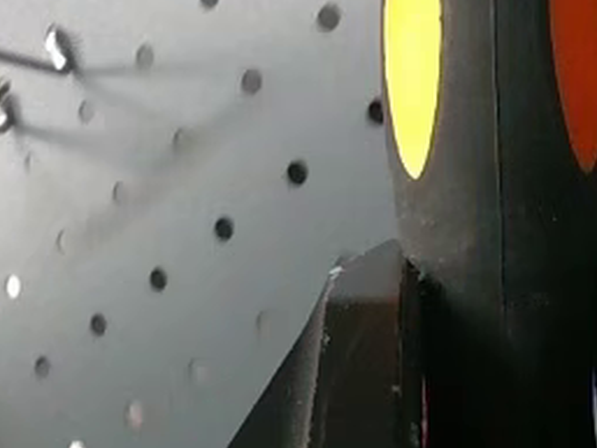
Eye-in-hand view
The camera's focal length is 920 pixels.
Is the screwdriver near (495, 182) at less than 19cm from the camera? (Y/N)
Y.
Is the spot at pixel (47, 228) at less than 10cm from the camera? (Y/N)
N.
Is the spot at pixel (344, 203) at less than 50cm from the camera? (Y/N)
Y.
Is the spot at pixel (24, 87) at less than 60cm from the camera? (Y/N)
Y.
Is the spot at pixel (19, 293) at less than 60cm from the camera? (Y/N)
Y.
